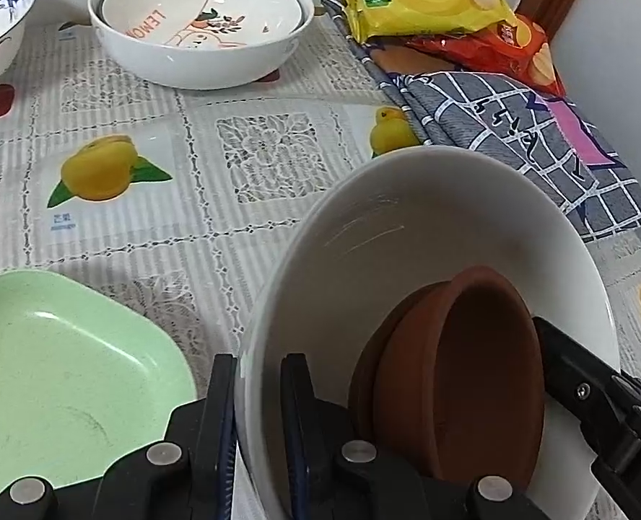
- Let me know the depth of point (499, 149). [cm]
- 32.4 centimeters
- Next, the distance between point (499, 149) and point (442, 228). [cm]
- 22.9 centimeters
- Which has more distance from the camera: point (268, 34) or point (442, 228)?
- point (268, 34)
